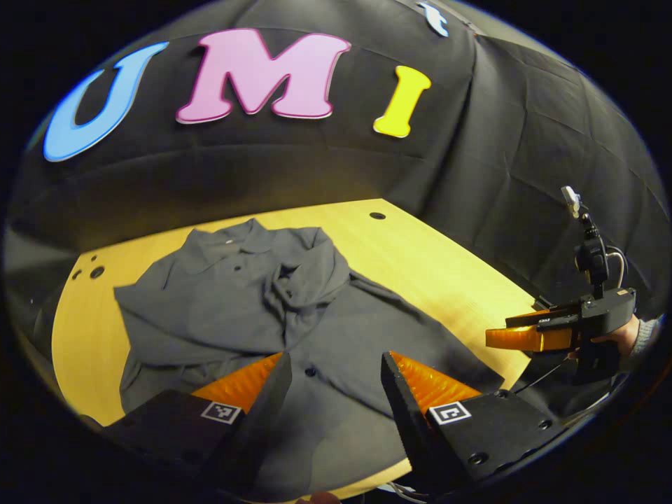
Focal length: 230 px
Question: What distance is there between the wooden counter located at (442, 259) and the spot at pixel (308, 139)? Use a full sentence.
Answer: The wooden counter located at (442, 259) and the spot at pixel (308, 139) are 0.483 m apart.

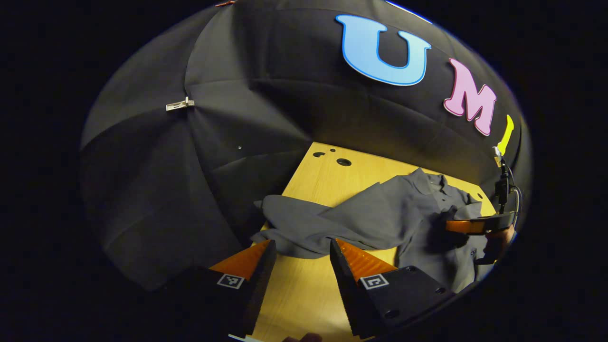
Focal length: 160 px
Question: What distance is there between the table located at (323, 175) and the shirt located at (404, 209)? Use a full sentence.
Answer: The table located at (323, 175) and the shirt located at (404, 209) are 0.259 m apart.

